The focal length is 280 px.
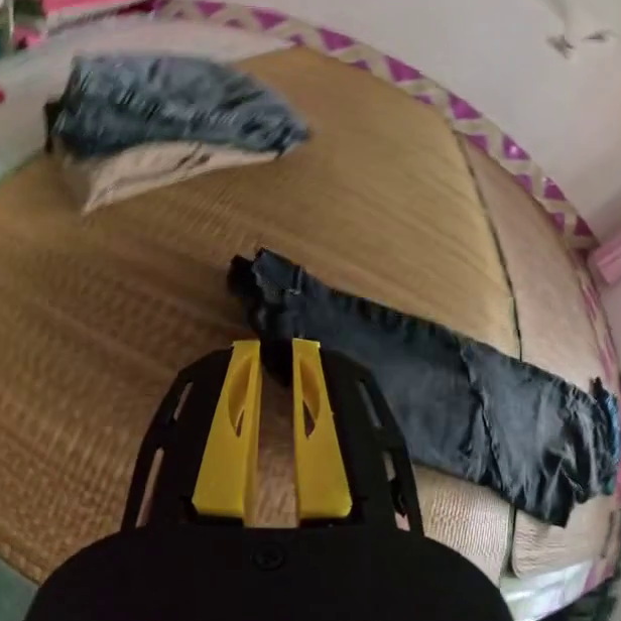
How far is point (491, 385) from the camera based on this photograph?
365 millimetres

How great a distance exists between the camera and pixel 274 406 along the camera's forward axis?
9.20 inches

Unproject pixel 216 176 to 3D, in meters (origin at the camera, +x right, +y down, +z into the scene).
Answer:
(-0.126, -0.188, 0.360)

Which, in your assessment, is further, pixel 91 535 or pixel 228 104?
pixel 228 104

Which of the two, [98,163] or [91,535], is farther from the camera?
[98,163]

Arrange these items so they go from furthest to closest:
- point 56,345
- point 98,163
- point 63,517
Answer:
point 98,163 → point 56,345 → point 63,517

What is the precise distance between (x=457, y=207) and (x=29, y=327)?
0.808 m

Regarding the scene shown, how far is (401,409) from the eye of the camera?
11.15 inches

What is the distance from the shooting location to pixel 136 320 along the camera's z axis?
0.226 meters

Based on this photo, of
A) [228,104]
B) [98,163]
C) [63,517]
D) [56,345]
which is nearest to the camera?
[63,517]

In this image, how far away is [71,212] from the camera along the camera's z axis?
24.7 centimetres

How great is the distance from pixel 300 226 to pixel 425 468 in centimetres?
32.4

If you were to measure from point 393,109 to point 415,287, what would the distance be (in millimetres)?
921

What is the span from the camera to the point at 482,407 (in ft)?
1.108

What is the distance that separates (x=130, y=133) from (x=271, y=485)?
403mm

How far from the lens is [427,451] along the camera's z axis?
274mm

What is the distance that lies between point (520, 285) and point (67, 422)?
85.7 cm

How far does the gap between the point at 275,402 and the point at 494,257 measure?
61.7cm

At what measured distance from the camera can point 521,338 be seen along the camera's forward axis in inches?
19.15

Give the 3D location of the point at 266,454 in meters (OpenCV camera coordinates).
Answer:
(-0.034, 0.117, 0.212)

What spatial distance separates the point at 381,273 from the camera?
0.378 m

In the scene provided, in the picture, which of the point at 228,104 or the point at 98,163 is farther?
the point at 228,104

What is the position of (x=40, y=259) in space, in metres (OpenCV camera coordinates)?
(-0.276, -0.062, 0.208)
